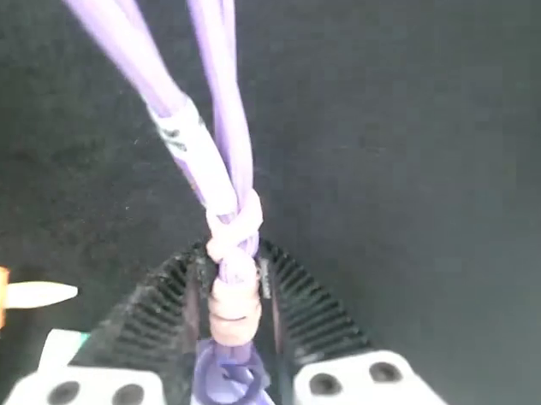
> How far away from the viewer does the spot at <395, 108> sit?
Somewhere near 20.3 cm.
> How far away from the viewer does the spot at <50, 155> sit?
Somewhere near 16.0 cm.
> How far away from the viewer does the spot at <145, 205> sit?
Somewhere near 17.7 cm.
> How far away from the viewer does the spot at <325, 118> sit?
Somewhere near 19.3 cm.
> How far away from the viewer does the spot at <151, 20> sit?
Somewhere near 16.3 cm.
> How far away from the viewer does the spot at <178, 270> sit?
Somewhere near 11.0 cm.
